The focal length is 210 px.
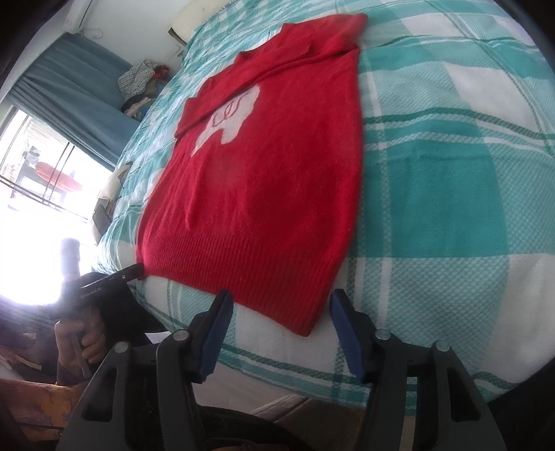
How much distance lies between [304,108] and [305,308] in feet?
0.52

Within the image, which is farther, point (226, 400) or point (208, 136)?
point (226, 400)

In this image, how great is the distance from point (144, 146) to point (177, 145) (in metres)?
0.43

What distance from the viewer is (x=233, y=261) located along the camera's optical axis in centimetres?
15.2

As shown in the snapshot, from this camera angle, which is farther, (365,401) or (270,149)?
(270,149)

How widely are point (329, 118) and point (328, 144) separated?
2.8cm

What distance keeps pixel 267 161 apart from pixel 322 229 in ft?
0.25

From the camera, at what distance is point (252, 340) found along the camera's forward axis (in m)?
0.14

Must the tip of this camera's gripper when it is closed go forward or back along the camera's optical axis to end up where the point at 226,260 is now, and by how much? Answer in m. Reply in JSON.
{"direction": "forward", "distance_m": 0.027}

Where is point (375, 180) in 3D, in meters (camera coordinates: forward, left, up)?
(0.114, -0.056, 0.035)

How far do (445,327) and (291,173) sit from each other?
134mm

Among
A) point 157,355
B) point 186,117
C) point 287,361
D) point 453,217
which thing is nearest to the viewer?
point 157,355

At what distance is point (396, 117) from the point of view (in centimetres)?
11.2

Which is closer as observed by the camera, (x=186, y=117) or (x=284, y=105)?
(x=284, y=105)

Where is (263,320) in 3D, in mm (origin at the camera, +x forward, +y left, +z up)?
(133, 11, -54)

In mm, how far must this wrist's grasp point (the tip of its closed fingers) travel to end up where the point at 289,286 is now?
11

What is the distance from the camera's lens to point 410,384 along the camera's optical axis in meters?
0.08

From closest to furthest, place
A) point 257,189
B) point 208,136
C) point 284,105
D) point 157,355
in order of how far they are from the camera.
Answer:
point 157,355 < point 257,189 < point 284,105 < point 208,136

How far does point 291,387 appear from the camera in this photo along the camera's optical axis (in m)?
0.12

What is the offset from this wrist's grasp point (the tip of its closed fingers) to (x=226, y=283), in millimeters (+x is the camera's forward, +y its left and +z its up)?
(22, 41, 4)

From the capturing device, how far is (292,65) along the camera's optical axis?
201 millimetres

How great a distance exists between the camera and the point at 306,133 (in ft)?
0.48

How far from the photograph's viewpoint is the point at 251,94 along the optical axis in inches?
9.14

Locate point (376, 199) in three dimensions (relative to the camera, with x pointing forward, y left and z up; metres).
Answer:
(0.112, -0.055, 0.023)

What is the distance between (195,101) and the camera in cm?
37.1

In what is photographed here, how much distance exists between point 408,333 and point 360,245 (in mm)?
56

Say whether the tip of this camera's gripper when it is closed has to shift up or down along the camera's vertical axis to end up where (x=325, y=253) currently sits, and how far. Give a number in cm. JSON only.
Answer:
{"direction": "up", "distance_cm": 2.8}
